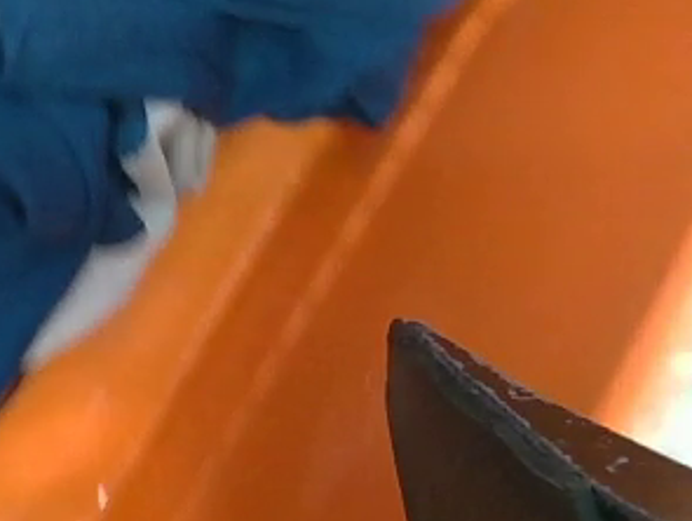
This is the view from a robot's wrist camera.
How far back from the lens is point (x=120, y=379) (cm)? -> 28.2cm
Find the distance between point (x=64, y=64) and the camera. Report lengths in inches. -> 8.4in
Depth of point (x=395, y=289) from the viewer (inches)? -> 9.5in
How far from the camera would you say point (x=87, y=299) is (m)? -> 0.240m
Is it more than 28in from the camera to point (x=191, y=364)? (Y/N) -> N
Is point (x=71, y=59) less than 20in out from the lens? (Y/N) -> Y
